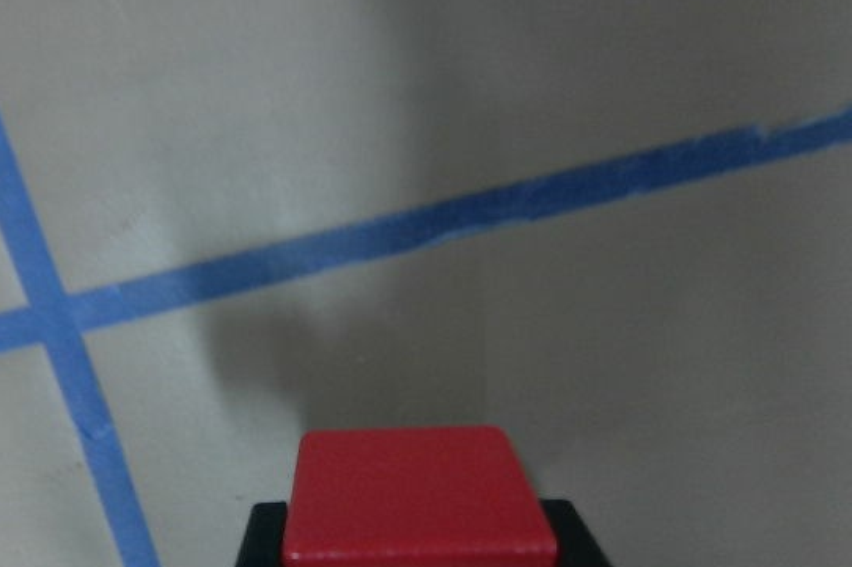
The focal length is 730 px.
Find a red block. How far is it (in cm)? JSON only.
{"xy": [420, 542], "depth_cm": 12.7}
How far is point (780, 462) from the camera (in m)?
0.19
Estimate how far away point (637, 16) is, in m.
0.17
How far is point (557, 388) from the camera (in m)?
0.19
